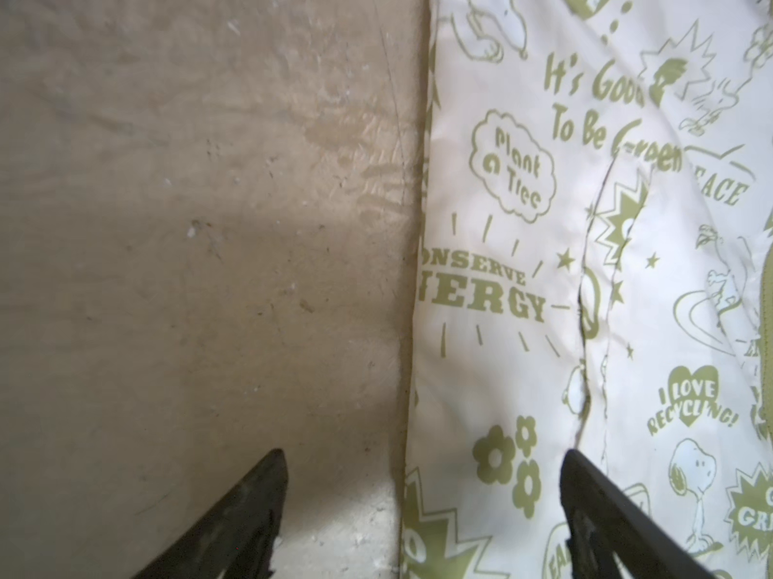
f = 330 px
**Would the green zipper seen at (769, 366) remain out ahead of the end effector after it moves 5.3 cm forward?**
yes

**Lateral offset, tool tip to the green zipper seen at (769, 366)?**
20.4 cm to the right

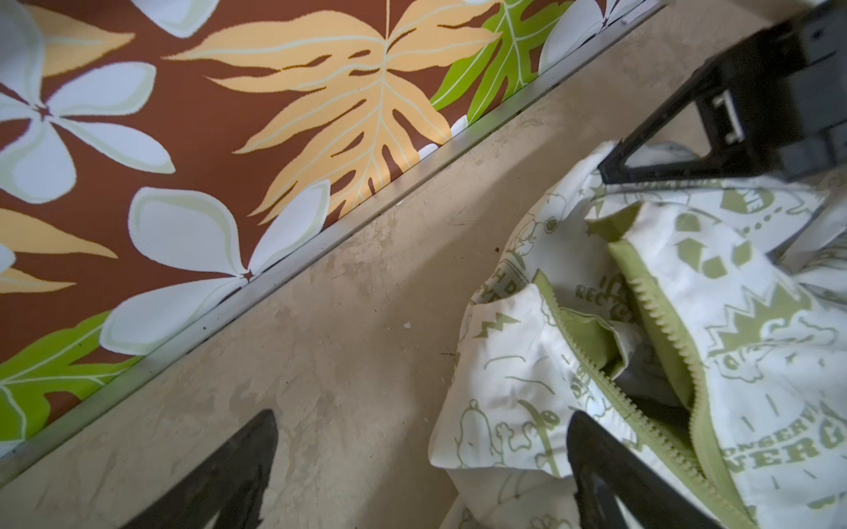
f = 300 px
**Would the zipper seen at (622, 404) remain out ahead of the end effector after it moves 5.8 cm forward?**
no

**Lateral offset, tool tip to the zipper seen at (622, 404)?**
9.3 cm to the right

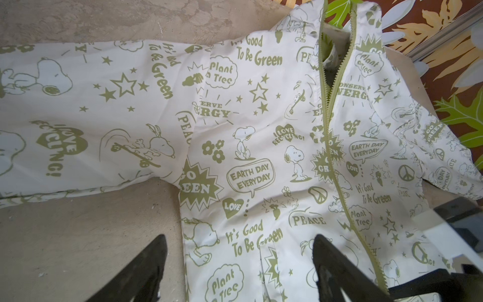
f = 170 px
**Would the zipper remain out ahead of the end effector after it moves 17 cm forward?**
yes

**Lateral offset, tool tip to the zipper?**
14.9 cm to the right

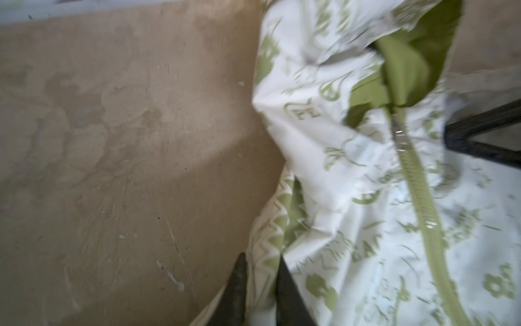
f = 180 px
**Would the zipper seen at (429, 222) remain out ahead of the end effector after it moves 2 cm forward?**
yes

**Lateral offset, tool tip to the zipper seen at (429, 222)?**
13.9 cm to the right

